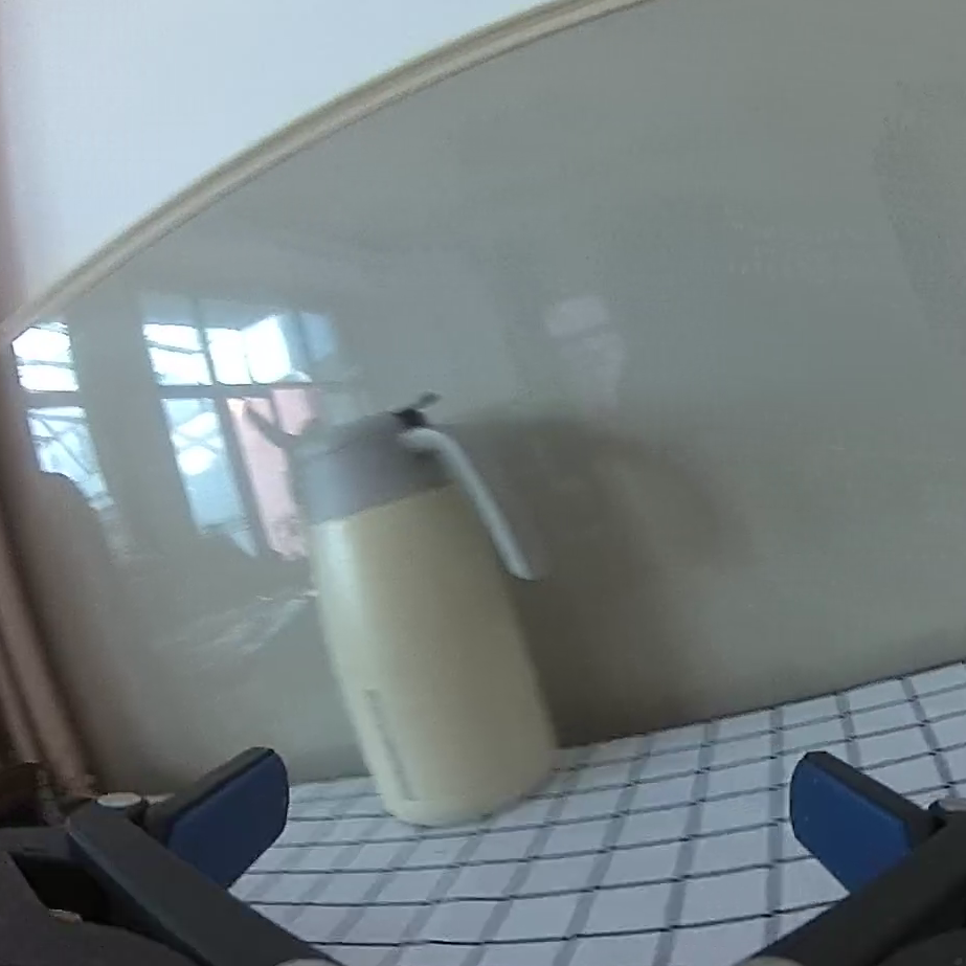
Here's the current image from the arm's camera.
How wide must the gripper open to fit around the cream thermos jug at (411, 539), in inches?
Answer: 5.0 in or so.
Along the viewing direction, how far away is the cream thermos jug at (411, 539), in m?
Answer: Close to 0.486 m.
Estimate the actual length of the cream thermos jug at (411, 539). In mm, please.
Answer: It comes to about 266 mm.
